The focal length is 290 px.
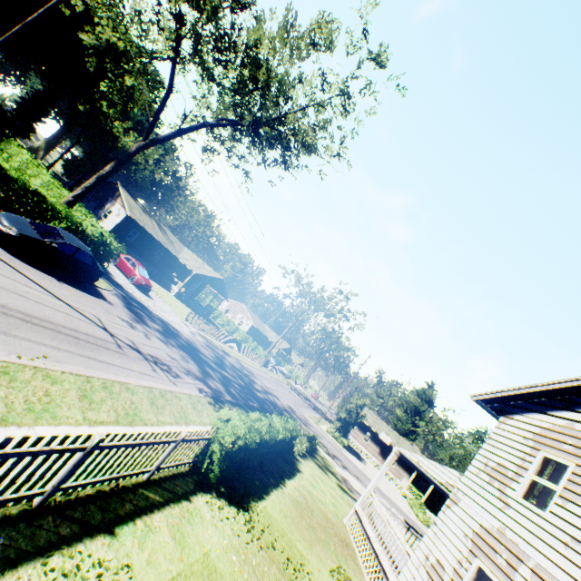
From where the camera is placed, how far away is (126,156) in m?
19.0

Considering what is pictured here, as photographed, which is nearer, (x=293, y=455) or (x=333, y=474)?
(x=293, y=455)

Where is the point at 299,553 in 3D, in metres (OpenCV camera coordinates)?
(0.26, 7.99, 8.84)

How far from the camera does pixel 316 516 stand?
1227cm

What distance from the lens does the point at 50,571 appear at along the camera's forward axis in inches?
154

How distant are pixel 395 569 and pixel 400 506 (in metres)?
26.6

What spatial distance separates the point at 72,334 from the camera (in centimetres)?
987

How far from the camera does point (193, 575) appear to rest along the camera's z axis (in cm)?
548

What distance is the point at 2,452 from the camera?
352 cm

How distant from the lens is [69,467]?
14.9 feet

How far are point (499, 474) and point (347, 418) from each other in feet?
103

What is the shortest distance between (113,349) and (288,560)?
30.2 ft

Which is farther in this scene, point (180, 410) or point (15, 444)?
point (180, 410)

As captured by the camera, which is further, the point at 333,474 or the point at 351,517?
the point at 333,474

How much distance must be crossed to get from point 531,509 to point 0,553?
437 inches

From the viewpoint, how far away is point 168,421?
31.1 feet

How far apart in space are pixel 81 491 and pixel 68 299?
9.52 m

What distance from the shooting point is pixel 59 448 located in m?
4.18

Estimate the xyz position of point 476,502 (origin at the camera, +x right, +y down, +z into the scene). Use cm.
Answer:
(584, 667, 914)

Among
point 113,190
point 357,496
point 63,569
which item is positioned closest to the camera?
point 63,569

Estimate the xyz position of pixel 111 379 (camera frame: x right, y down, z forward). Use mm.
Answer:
(-5598, 2764, 9070)

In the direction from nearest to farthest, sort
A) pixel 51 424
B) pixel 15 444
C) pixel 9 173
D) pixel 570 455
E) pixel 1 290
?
pixel 15 444 → pixel 51 424 → pixel 570 455 → pixel 1 290 → pixel 9 173

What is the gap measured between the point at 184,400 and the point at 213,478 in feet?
15.0
